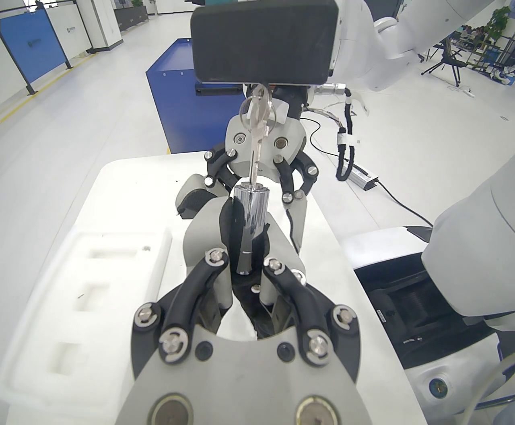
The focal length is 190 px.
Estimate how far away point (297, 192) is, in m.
0.17
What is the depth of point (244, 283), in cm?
11.3
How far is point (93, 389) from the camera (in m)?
0.23
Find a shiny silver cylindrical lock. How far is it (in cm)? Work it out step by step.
Location: (252, 197)
Opposite edges: (251, 184), (251, 271)
Span in pixels = 271 - 184 = 87 px
Real span ~ 5.1 cm
Distance from the camera = focal length * real span / span in pixels = 190 * 5.1 / 87 = 11.1 cm
